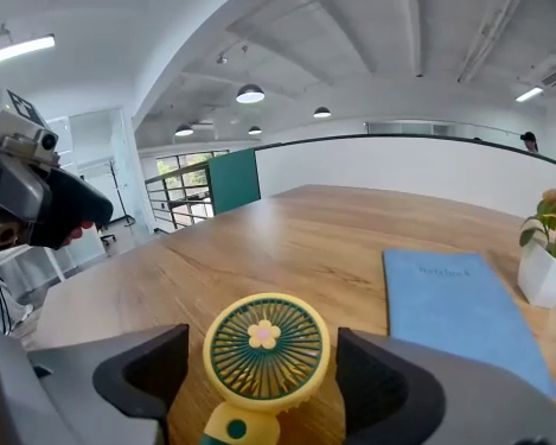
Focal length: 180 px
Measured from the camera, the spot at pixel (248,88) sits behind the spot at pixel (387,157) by 84.9 in.
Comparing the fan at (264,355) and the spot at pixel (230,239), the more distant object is the spot at pixel (230,239).
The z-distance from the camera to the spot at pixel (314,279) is 8.2 in.
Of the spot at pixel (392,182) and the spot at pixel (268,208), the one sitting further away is the spot at pixel (392,182).
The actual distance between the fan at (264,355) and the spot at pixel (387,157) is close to 31.7 in.
